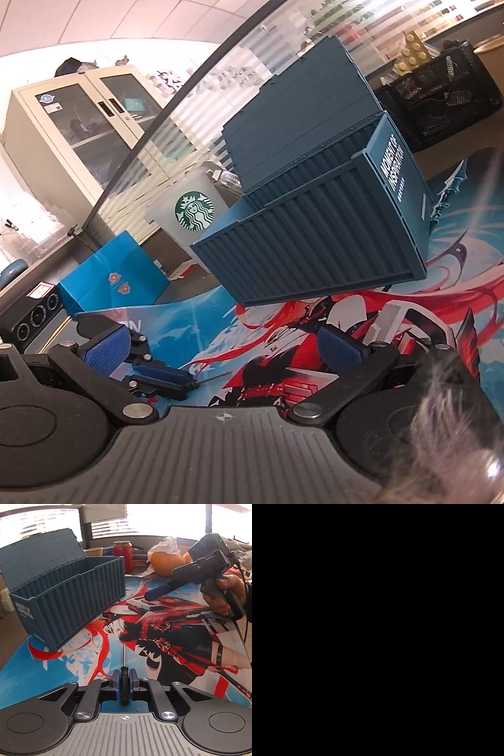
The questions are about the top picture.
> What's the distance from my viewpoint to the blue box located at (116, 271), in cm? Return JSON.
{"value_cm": 64.9}
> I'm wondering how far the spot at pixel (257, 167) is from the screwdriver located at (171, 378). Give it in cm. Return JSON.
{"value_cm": 25.8}
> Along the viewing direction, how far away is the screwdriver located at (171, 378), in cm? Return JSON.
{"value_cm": 24.6}
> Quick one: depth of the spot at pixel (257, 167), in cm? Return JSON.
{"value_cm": 34.7}
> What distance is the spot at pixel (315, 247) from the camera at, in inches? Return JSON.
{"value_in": 8.5}
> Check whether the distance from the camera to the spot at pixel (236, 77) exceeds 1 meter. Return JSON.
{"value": false}
